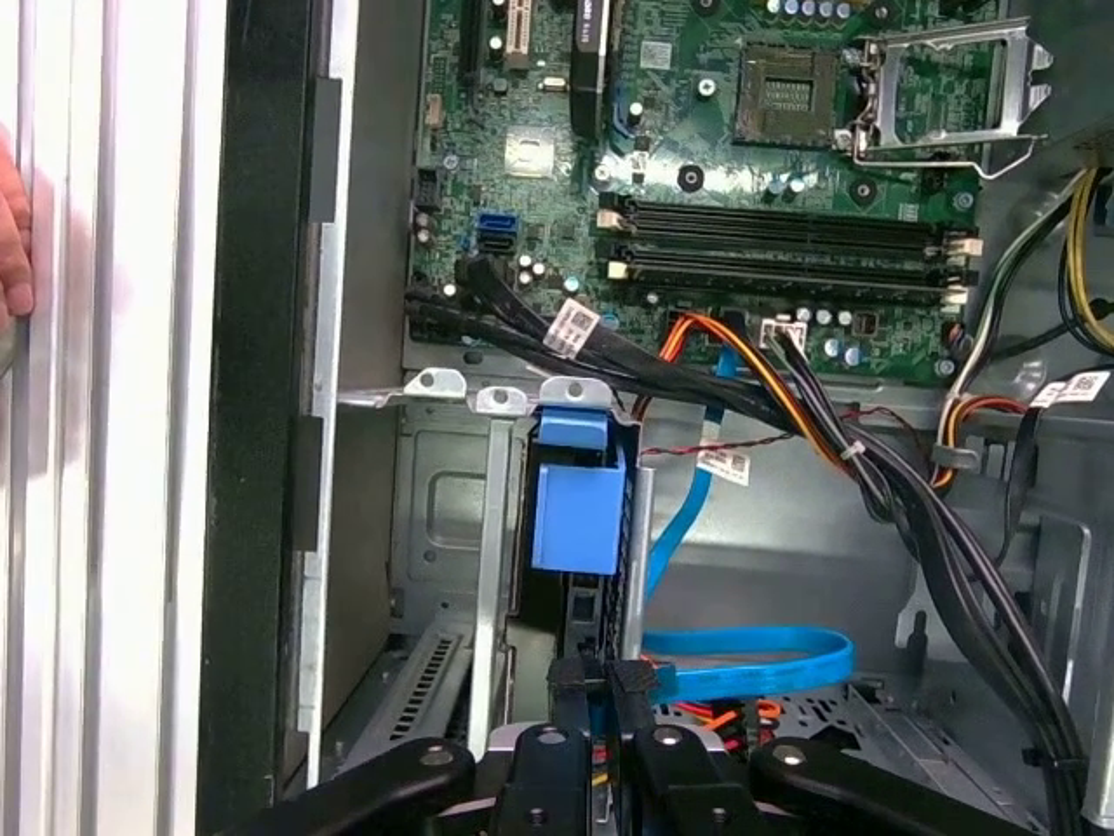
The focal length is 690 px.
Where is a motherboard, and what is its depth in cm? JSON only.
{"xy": [644, 152], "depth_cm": 30.1}
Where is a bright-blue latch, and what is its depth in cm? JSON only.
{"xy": [578, 518], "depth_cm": 17.0}
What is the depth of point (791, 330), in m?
0.278
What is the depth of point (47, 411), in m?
0.337
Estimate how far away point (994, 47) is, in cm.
28.8
